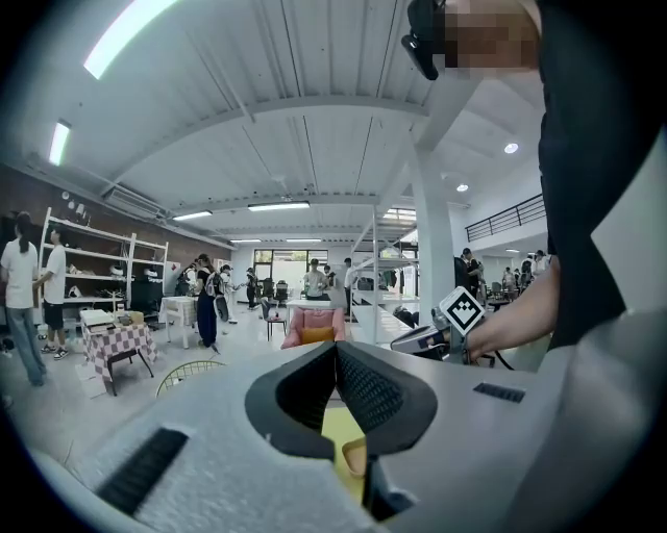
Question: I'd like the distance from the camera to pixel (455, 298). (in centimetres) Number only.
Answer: 24.6

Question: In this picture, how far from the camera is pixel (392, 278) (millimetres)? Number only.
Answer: 5877

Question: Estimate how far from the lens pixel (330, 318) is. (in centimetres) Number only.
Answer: 190.9

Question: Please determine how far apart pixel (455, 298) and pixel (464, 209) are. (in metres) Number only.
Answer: 9.947

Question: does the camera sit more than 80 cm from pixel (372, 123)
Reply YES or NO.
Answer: YES

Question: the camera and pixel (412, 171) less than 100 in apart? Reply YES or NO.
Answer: YES

